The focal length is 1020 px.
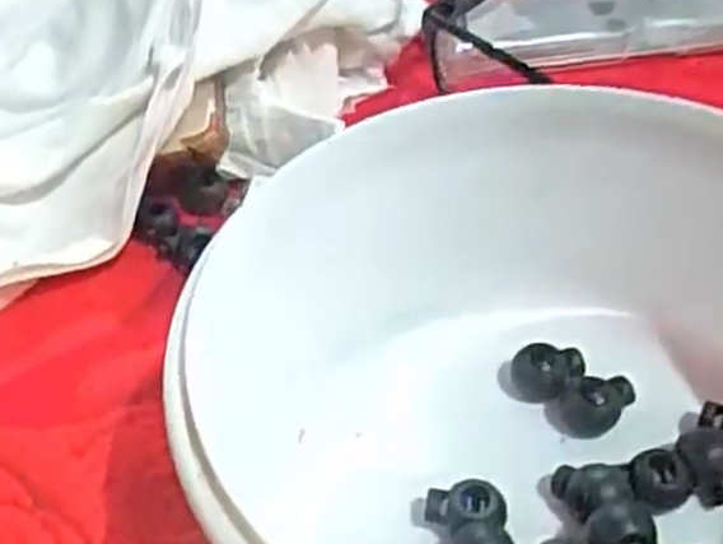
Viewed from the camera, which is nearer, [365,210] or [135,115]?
[365,210]

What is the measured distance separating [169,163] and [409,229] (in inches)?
3.94

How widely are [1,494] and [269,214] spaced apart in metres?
0.106

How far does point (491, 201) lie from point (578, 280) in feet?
0.126

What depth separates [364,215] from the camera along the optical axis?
27.6 cm

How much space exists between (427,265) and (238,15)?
5.24 inches

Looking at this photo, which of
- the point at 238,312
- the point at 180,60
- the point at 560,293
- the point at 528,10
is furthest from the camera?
the point at 528,10

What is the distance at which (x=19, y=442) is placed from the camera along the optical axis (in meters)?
0.281

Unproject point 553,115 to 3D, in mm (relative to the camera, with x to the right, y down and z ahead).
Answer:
(49, -41, 270)

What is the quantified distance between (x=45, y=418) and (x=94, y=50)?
13.5 cm

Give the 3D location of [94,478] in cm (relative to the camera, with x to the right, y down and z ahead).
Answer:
(-7.4, 5.7, 27.6)

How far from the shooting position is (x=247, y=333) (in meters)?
0.278

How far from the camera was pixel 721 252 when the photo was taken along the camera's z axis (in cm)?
27.5

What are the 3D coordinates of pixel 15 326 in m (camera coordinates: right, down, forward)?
(-0.109, 0.017, 0.314)

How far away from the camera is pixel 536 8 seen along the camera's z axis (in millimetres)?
426

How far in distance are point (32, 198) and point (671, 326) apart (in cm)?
20.3

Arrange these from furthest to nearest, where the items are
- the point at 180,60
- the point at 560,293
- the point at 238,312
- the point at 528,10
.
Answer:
the point at 528,10 > the point at 180,60 > the point at 560,293 > the point at 238,312

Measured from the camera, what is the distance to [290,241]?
10.65 inches

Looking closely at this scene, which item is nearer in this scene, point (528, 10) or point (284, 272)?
point (284, 272)

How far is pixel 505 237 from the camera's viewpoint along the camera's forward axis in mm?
295

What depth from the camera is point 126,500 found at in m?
0.272

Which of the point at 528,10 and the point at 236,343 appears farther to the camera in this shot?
the point at 528,10

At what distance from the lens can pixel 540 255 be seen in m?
0.299
